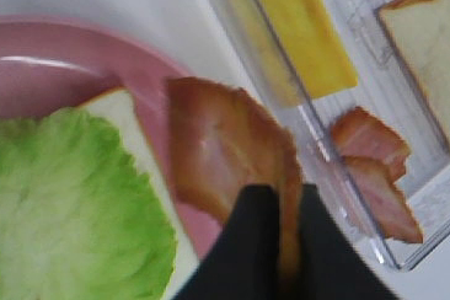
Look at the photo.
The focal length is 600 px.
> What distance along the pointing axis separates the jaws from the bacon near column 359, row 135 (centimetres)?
21.6 centimetres
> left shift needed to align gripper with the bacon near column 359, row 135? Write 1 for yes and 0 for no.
0
